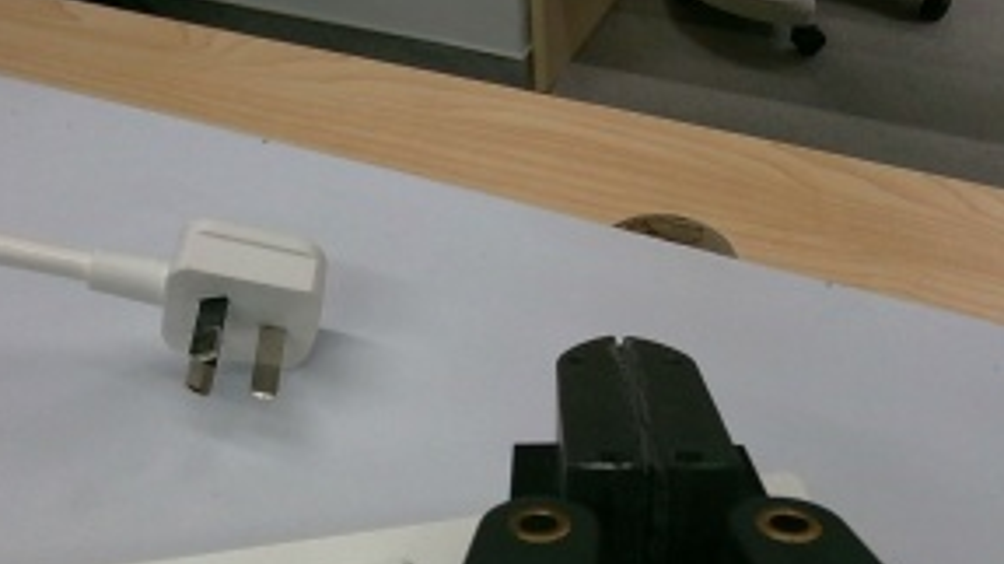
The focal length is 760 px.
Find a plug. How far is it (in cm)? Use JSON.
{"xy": [243, 282], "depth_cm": 17.8}
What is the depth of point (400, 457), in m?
0.187
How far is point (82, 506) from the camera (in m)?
0.179
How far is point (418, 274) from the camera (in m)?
0.230
